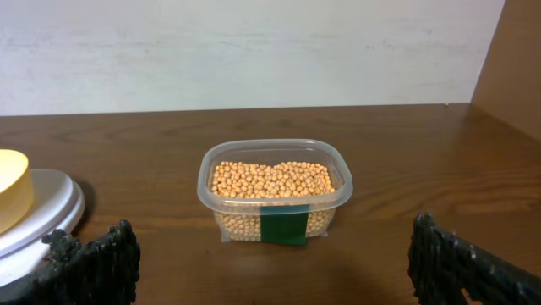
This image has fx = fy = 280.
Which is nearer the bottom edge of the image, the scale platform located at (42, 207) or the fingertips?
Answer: The fingertips are nearer the bottom of the image than the scale platform located at (42, 207).
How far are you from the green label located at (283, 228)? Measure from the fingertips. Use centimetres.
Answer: Approximately 18.8 cm.
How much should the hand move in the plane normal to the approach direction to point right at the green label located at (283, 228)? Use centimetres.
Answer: To center the green label located at (283, 228) on the tool axis, the gripper moves 1.5 cm to the right and 11.5 cm down.
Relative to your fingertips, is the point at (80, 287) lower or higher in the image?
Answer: In the image, the point at (80, 287) appears lower than the fingertips.
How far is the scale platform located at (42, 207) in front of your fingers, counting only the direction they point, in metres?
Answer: About 0.171 m.
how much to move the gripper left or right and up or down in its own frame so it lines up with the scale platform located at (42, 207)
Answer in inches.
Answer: Go 9.8 in to the left and 4.3 in down.
